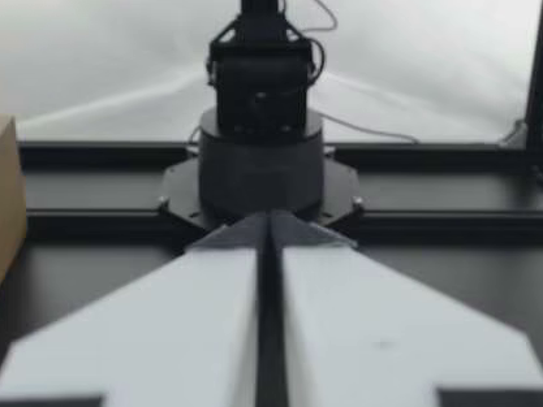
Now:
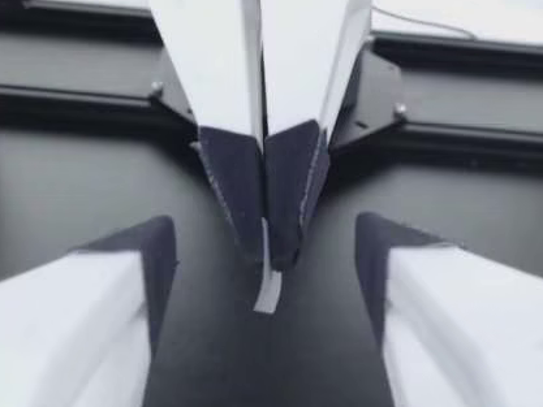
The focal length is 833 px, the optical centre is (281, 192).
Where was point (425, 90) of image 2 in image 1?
[379, 186]
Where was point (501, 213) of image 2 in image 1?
[444, 274]
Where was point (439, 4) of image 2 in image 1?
[387, 118]
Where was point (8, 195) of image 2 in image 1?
[54, 291]
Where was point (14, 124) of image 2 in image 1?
[52, 239]
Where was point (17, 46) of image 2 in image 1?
[46, 179]
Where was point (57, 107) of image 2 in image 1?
[85, 223]
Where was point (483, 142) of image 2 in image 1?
[427, 222]
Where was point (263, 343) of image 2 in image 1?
[262, 380]
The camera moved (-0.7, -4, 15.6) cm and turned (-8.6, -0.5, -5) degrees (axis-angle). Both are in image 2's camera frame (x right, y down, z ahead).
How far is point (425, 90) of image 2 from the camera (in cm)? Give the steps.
Match in image 1: (379, 186)
Lens distortion: small
With the camera's turn undone = (379, 186) rotated by (8.6, 0.5, 5) degrees = (393, 69)
Disparity in x = 393 - 425 = -32 px
Pixels from centre = 393 - 281 = 112 px
Depth = (focal length · move right - pixels from centre · move ahead) / disparity = (833 · (-0.7) - 112 · 15.6) / (-32) = (-583.1 - 1747.2) / (-32) = -2330.3 / (-32) = 72.8 cm
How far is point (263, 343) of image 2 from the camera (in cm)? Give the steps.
Match in image 1: (262, 380)
Lens distortion: small
With the camera's turn undone = (262, 380) rotated by (8.6, 0.5, 5) degrees = (259, 250)
Disparity in y = 250 - 343 = -93 px
Pixels from centre = 250 - 192 = 58 px
Depth = (focal length · move down - pixels from centre · move ahead) / disparity = (833 · (-4) - 58 · 15.6) / (-93) = (-3332 - 904.8) / (-93) = -4236.8 / (-93) = 45.6 cm
